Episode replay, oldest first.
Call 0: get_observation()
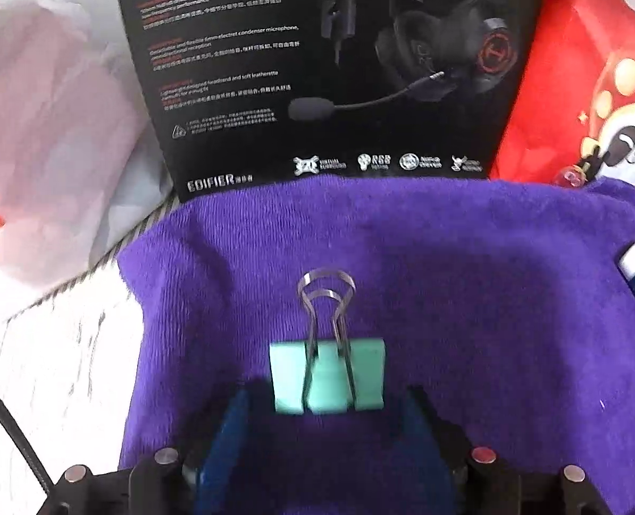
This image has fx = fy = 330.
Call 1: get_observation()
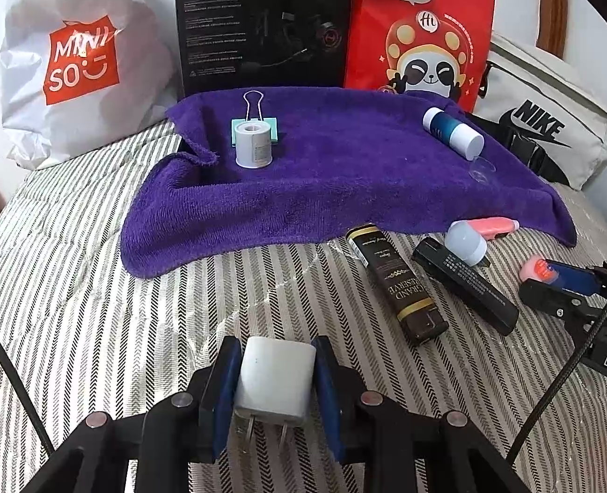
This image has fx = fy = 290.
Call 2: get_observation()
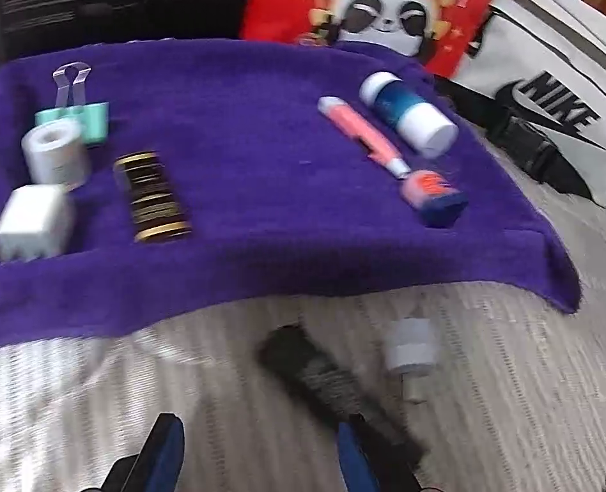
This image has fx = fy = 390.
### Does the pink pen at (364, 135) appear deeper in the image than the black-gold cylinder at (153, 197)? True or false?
true

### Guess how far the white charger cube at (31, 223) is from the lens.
13.3 cm

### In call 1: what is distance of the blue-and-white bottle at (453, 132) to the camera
27.6 cm

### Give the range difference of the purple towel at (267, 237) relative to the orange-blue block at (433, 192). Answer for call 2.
-7.8 cm

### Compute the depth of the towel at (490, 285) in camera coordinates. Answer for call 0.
14.8 cm

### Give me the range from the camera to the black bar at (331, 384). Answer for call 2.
14.4 cm

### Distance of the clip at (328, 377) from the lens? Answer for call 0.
10.9 cm

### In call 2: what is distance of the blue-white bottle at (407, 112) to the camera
27.1 cm

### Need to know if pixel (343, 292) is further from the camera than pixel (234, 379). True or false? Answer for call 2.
true

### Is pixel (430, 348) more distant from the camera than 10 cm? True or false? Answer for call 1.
true

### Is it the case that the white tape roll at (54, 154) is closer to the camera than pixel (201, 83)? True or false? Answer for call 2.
true

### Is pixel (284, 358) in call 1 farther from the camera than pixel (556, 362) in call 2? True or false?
false

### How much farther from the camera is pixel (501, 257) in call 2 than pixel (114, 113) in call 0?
7.1 cm

